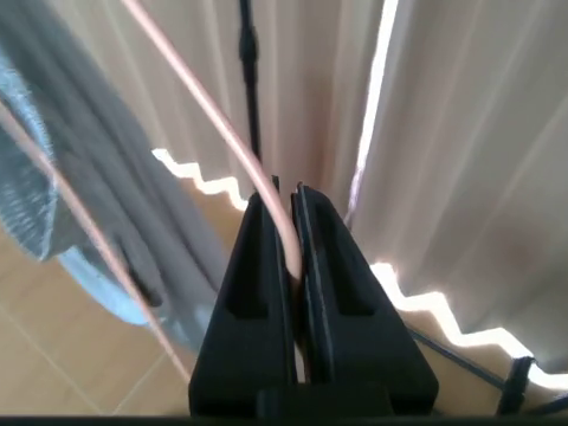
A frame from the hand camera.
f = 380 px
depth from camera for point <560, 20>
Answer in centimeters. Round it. Approx. 50 centimeters
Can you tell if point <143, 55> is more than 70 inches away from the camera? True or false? False
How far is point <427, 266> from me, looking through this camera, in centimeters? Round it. Approx. 106 centimeters
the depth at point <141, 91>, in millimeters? Approx. 1036 millimeters
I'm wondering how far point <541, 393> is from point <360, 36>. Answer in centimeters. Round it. Approx. 96 centimeters
